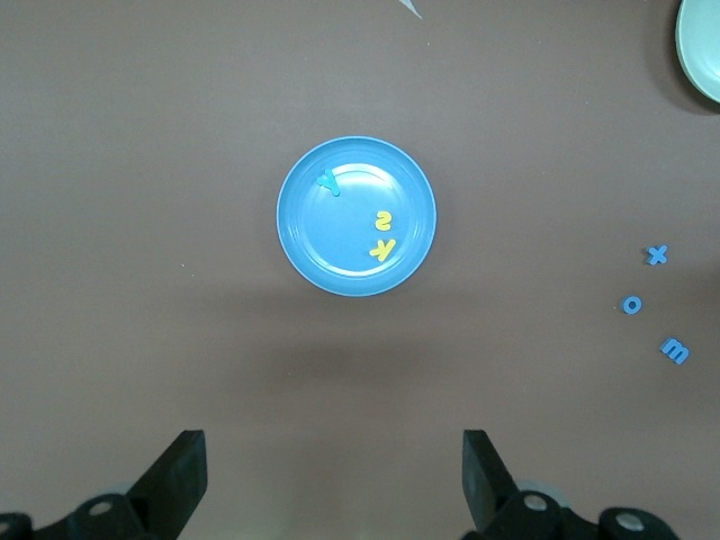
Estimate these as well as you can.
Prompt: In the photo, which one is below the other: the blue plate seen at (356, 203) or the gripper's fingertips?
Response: The gripper's fingertips.

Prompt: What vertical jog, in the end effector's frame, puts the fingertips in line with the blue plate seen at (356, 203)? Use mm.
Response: 119 millimeters up.

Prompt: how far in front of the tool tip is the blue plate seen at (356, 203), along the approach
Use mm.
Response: 401 millimeters.

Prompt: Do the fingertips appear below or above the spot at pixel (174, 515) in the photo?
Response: Above.

